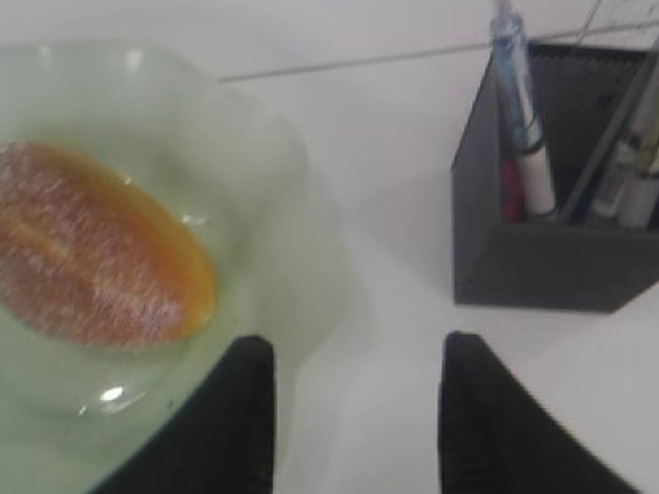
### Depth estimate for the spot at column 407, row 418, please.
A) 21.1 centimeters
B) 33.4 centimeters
B

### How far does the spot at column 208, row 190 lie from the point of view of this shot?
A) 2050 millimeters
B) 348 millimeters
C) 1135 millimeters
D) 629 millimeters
B

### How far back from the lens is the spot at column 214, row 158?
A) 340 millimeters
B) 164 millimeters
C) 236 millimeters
A

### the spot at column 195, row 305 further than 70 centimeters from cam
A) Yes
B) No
B

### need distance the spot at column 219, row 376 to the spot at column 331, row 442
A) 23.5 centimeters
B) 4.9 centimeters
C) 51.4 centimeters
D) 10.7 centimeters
A

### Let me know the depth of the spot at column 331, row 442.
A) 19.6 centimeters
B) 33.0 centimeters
B

